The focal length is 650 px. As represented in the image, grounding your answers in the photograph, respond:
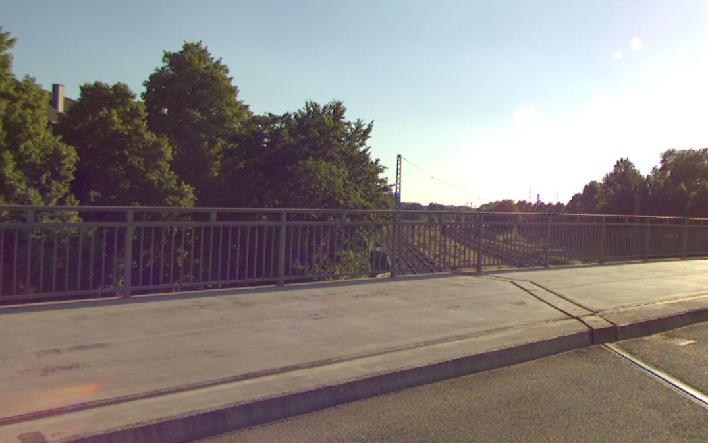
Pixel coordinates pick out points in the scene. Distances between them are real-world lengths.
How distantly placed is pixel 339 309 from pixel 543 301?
301cm

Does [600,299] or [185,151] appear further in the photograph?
[185,151]

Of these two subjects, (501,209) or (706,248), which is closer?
(501,209)

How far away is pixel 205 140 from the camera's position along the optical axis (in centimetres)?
4642

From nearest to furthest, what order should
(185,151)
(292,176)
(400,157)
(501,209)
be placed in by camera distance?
1. (501,209)
2. (292,176)
3. (185,151)
4. (400,157)

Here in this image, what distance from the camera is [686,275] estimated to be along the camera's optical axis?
13.2 m

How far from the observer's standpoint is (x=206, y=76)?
47.7 m

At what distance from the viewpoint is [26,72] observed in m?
30.4

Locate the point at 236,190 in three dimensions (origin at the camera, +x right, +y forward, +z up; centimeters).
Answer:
(-608, 3389, 157)

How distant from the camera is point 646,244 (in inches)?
699

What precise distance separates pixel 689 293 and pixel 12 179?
2734 centimetres

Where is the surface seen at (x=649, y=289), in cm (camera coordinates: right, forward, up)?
(484, 1064, -107)

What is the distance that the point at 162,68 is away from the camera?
161ft

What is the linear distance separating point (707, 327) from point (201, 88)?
4322 cm

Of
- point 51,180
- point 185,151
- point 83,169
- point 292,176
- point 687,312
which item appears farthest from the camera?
point 185,151

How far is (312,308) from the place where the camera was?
8.13 metres

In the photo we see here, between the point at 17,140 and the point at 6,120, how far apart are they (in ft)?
3.53

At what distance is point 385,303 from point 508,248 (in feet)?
19.4

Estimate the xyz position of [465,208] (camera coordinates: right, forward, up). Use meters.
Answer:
(2.21, 12.91, 0.24)

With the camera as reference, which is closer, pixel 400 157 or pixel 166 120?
pixel 166 120

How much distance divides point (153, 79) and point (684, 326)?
4590 cm

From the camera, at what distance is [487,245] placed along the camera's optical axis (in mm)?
13308

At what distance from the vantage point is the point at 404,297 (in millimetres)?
9182
